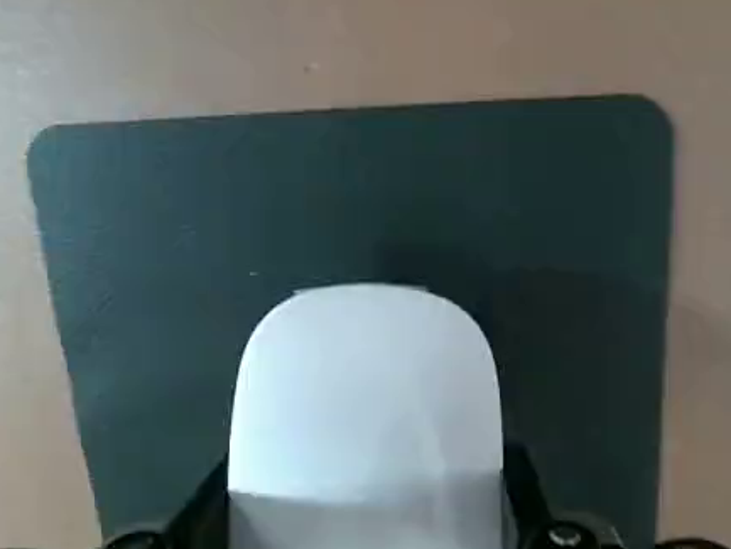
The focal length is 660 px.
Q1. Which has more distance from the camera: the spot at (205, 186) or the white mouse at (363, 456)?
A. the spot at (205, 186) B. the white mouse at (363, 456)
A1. A. the spot at (205, 186)

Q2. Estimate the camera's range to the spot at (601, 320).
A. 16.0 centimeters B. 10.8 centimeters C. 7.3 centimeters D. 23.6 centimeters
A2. A. 16.0 centimeters

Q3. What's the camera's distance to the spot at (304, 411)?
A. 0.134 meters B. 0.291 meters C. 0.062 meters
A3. A. 0.134 meters

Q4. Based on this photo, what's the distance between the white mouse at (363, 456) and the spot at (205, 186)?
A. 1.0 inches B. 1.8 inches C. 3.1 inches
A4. C. 3.1 inches

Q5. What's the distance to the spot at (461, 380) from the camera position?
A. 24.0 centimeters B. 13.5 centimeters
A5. B. 13.5 centimeters

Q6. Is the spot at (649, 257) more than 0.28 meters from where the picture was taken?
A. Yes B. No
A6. B. No

